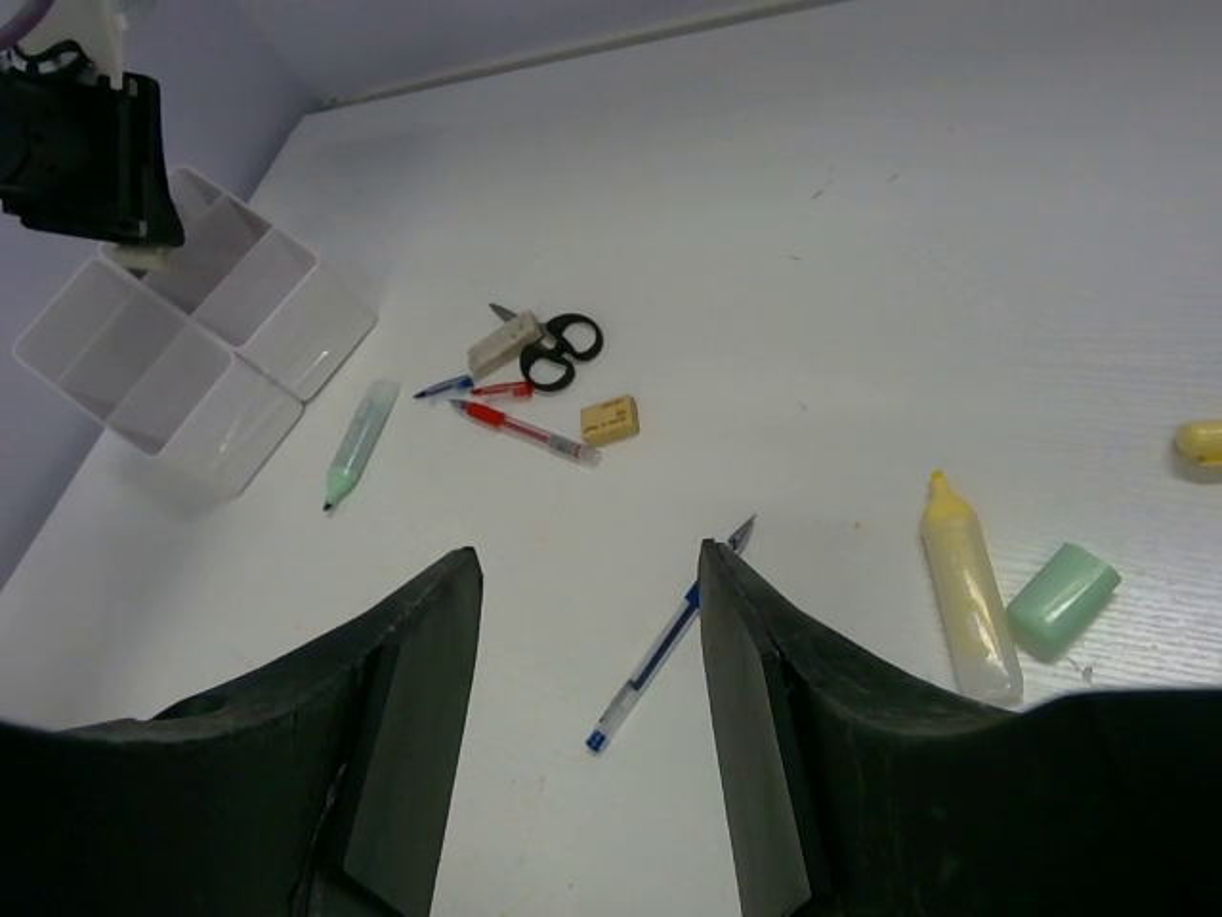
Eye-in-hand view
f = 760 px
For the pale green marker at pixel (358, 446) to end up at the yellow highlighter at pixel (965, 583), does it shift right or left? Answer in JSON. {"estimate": "right"}
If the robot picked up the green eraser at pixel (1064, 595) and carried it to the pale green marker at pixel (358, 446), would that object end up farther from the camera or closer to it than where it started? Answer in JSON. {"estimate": "farther"}
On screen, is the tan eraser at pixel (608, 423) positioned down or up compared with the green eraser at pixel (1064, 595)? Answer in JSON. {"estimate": "up"}
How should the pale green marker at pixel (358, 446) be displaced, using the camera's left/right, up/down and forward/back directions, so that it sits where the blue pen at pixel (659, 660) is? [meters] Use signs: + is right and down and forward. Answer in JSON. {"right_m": 0.202, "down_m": 0.108, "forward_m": -0.159}
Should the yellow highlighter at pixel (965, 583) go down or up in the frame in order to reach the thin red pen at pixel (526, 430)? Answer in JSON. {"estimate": "up"}
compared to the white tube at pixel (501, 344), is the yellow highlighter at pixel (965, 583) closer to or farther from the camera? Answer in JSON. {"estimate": "closer"}
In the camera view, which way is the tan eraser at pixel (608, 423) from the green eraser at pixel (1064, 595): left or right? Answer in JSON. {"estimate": "left"}
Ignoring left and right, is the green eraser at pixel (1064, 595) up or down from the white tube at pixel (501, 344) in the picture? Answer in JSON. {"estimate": "down"}
